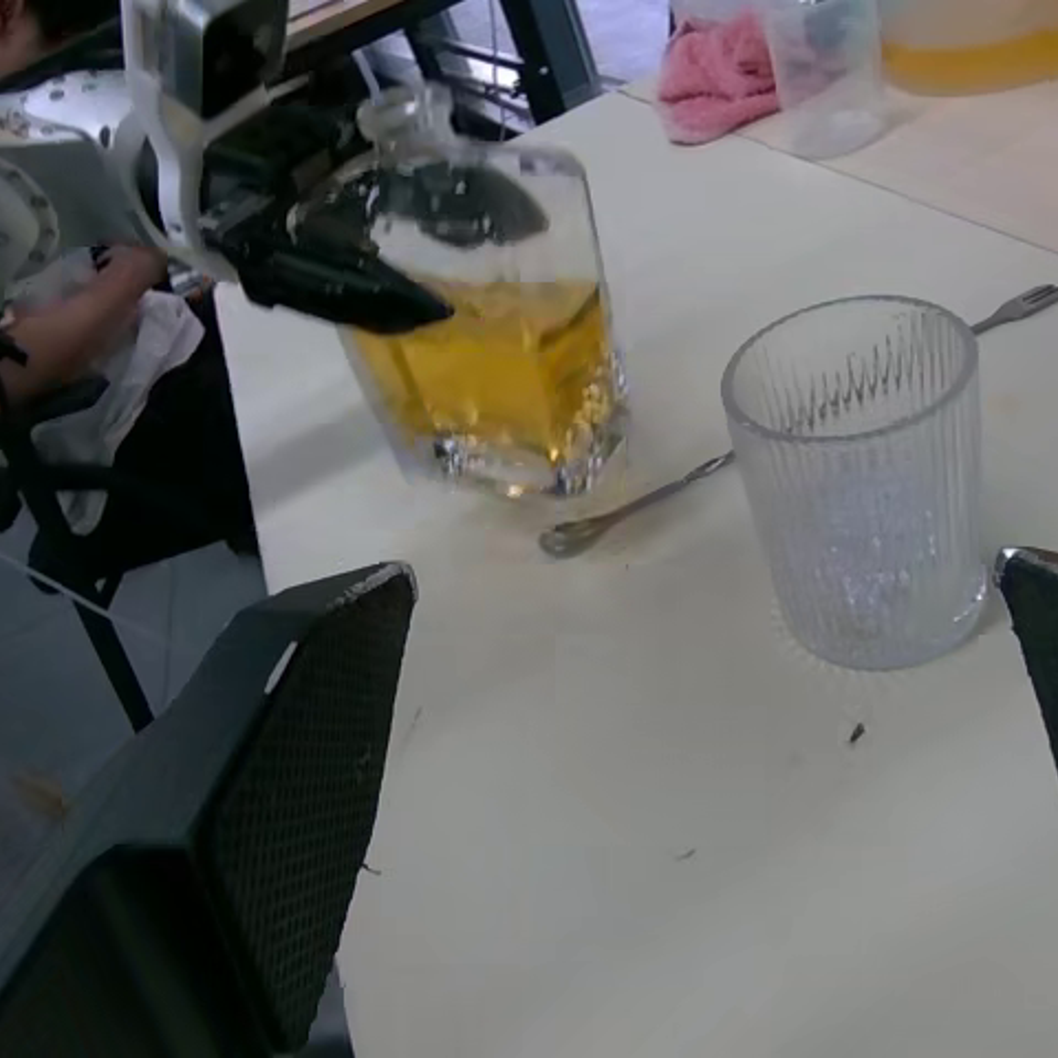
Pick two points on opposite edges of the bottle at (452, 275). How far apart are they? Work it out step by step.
Actual size ≈ 14.7 cm
Edge pixels: (418, 90), (491, 487)
Size in pixels = √((491 − 418)² + (487 − 90)²) = 404 px
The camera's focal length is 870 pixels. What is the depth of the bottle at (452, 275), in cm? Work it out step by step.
Distance from the camera = focal length × actual size ÷ size in pixels = 870 × 14.7 ÷ 404 = 31.7 cm
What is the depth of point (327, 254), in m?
0.284
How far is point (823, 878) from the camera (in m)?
0.228
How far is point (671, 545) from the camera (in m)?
0.336
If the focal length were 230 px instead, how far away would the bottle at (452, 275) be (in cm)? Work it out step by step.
Distance from the camera = focal length × actual size ÷ size in pixels = 230 × 14.7 ÷ 404 = 8.4 cm
